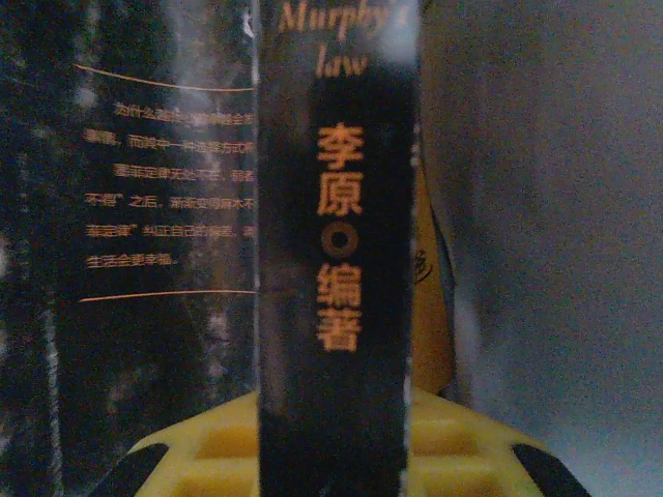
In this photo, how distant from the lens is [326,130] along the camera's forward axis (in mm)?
55

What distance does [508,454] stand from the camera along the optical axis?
6.1 centimetres

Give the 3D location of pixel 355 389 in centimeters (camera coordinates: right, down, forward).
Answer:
(0.4, 1.9, 5.6)

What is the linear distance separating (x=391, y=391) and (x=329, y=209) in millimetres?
26

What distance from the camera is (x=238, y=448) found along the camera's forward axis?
71 millimetres

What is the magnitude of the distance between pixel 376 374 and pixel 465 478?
0.021 meters

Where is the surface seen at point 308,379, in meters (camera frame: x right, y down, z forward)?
(-0.003, 0.018, 0.057)

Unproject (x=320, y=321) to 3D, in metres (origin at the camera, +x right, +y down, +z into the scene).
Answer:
(-0.001, 0.010, 0.056)

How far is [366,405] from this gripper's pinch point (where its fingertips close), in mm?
40

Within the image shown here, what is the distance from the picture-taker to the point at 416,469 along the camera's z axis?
0.057 meters

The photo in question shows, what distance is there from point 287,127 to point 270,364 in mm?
33

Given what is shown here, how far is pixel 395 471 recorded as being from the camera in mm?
56

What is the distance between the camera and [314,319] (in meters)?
0.056

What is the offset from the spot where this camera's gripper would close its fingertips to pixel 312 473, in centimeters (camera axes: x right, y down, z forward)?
(-0.4, -0.2, -3.6)

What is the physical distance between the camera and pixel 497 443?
2.51 inches

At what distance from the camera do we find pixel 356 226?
0.178 ft

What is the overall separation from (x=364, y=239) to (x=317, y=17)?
0.030m

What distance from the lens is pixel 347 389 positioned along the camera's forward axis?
5.6 centimetres
